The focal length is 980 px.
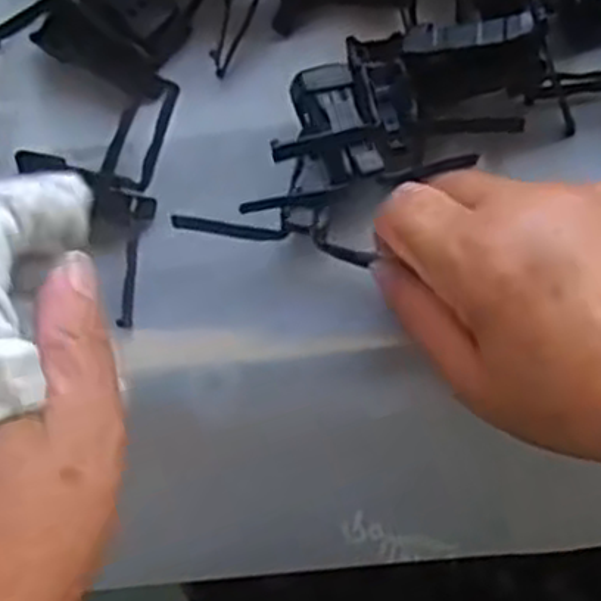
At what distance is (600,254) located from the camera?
26.8cm

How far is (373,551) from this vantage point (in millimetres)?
342

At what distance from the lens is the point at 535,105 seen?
0.353 m

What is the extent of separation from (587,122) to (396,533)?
0.163 meters

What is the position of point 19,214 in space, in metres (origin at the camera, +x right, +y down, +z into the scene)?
(-0.073, -0.022, 0.274)

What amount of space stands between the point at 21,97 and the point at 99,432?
17.1 centimetres

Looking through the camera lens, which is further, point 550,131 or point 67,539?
point 550,131

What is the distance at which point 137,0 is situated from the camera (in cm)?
38.1

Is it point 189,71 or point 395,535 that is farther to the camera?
point 189,71

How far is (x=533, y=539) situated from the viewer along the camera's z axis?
334 millimetres

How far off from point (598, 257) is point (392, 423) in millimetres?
105

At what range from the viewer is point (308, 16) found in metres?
0.380

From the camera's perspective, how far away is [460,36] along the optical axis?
1.052ft

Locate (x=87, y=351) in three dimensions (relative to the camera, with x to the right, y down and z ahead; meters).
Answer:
(-0.056, 0.014, 0.274)

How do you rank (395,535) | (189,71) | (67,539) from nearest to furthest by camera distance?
(67,539) < (395,535) < (189,71)

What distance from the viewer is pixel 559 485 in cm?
33.4

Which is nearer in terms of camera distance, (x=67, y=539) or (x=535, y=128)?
(x=67, y=539)

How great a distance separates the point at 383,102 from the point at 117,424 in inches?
6.04

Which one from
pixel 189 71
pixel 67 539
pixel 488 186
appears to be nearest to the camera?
pixel 67 539

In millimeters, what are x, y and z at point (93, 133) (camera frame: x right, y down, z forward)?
(-74, -60, 377)

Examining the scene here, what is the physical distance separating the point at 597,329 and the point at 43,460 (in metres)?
0.146

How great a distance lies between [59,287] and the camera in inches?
11.17
